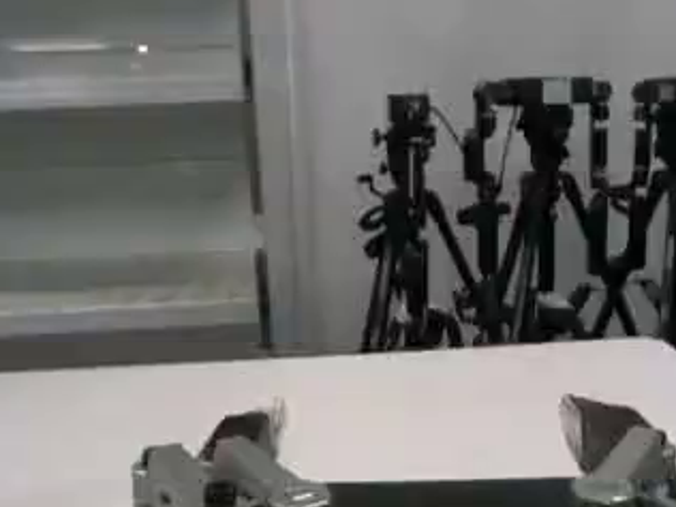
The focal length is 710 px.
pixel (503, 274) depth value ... 1.34 m
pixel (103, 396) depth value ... 0.68 m
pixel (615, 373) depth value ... 0.64 m
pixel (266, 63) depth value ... 1.56 m
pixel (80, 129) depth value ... 1.53 m
